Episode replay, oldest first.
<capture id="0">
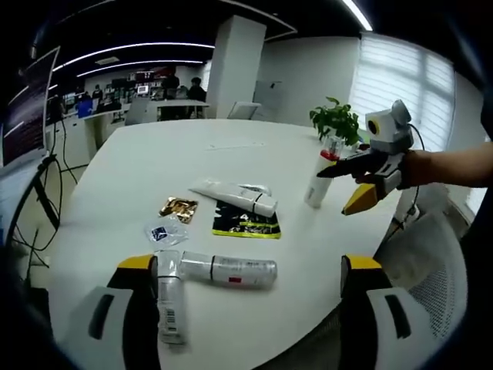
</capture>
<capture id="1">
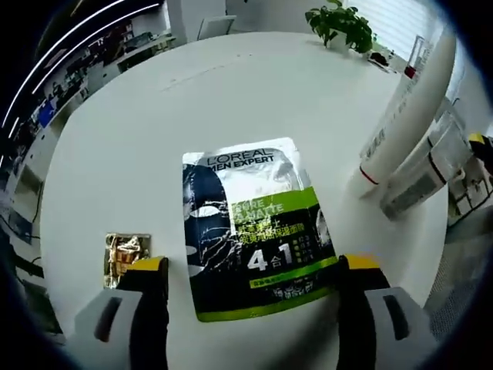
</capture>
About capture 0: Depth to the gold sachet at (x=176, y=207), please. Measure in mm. From where the picture was taken, the gold sachet at (x=176, y=207) is about 293 mm away.
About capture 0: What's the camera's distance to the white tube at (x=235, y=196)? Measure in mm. The photo places the white tube at (x=235, y=196) at a depth of 311 mm.
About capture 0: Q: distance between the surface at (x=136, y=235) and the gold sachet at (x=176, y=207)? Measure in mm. Between the surface at (x=136, y=235) and the gold sachet at (x=176, y=207), the distance is 102 mm.
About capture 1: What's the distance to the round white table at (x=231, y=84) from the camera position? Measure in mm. The distance between the lens and the round white table at (x=231, y=84) is 250 mm.
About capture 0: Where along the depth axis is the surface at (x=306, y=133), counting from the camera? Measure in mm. The range from the camera to the surface at (x=306, y=133) is 1215 mm.
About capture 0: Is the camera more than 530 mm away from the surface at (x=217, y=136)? yes
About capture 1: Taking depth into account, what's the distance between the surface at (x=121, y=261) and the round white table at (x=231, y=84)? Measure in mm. The straight-line distance between the surface at (x=121, y=261) and the round white table at (x=231, y=84) is 302 mm.
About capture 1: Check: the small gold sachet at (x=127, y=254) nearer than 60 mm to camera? no
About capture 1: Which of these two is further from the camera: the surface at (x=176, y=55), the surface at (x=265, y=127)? Comparing how far the surface at (x=176, y=55) and the surface at (x=265, y=127) are from the camera, the farther is the surface at (x=176, y=55).
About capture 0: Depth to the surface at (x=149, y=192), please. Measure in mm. Looking through the camera, the surface at (x=149, y=192) is about 315 mm away.
